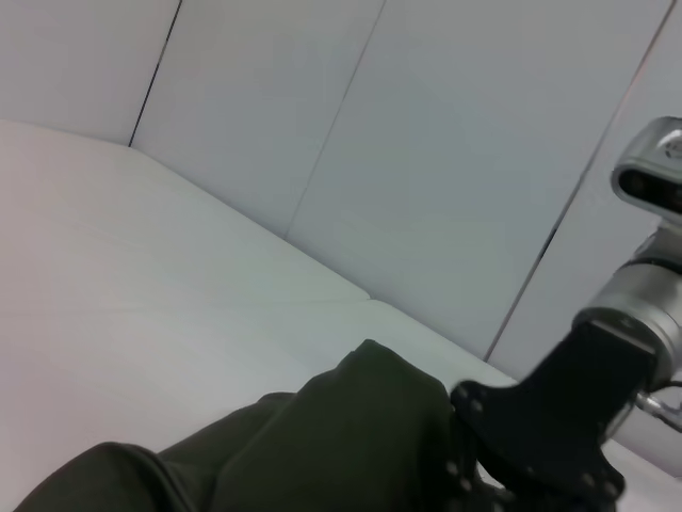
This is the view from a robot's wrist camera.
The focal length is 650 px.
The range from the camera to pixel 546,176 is 34.8 inches.
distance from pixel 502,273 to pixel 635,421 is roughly 9.9 inches
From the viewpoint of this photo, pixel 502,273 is 36.0 inches away.
